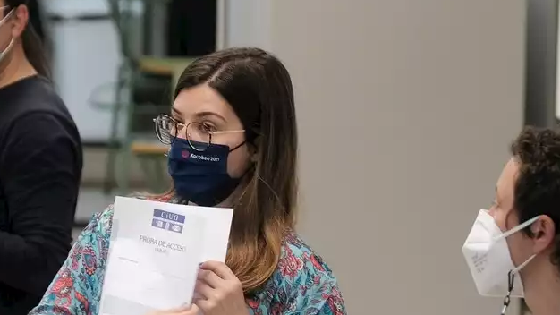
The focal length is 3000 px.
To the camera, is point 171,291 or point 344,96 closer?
point 171,291

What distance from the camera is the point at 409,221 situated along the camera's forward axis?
7.50 metres

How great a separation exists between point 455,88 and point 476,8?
0.20 m

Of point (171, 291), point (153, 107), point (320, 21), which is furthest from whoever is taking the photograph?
point (153, 107)

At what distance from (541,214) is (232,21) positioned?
572 centimetres

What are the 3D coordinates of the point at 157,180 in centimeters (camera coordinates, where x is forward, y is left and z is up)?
(1274, 52, -10)

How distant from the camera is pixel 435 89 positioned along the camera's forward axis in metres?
7.41

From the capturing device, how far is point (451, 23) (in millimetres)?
7379

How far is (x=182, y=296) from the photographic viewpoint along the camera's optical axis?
3775 mm

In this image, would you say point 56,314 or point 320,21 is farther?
point 320,21

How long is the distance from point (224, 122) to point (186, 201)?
151 millimetres

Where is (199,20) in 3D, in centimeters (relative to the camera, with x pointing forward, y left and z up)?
(1386, 37, 64)

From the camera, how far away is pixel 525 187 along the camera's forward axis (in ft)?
12.6

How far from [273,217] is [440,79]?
3.46 meters

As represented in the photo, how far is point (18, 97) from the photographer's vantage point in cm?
553

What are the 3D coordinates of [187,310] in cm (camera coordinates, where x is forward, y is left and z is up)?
(374, 12, -19)

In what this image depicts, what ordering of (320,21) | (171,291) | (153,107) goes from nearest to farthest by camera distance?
(171,291) < (320,21) < (153,107)

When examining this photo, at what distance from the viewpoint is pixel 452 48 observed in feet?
24.3

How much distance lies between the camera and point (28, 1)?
19.5 feet

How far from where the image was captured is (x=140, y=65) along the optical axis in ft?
41.8

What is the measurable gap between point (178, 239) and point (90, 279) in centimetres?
23

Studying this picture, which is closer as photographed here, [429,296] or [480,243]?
[480,243]

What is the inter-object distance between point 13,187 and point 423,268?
2315 mm
